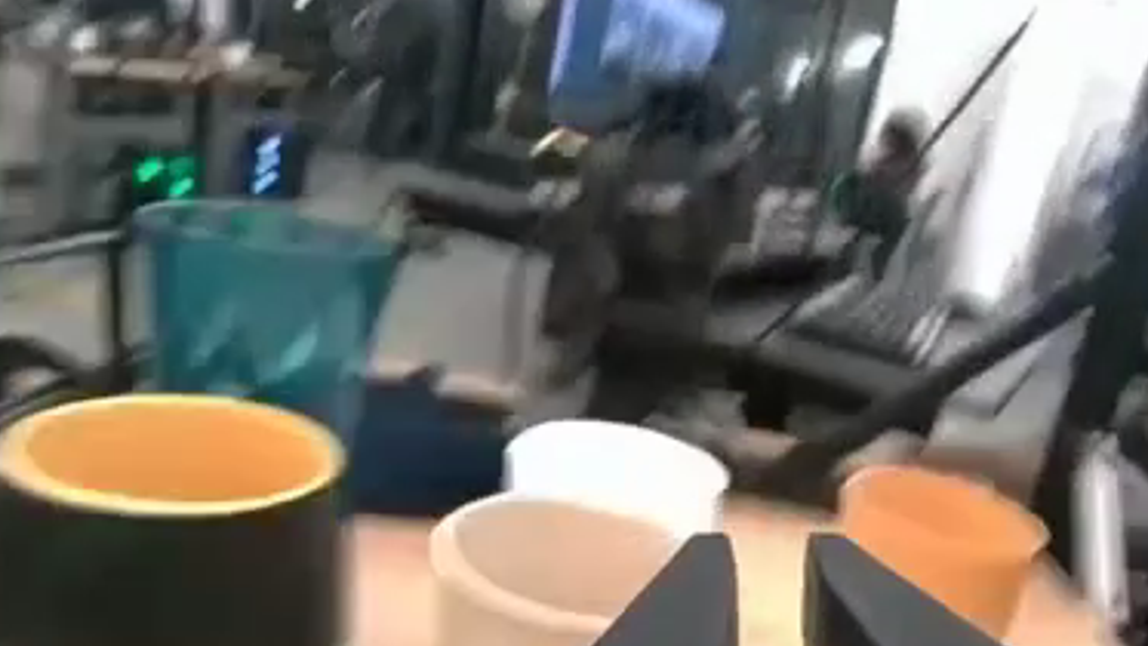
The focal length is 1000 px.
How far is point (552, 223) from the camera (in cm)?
61.7
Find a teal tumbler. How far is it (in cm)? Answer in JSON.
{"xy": [275, 281], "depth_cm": 34.3}
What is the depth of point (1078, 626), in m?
0.695
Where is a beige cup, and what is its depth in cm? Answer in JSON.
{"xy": [546, 561], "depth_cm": 31.6}
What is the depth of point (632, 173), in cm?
60.4
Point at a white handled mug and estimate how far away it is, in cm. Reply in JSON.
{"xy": [607, 466], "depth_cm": 40.9}
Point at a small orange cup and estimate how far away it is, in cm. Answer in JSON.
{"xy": [903, 530], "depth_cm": 36.7}
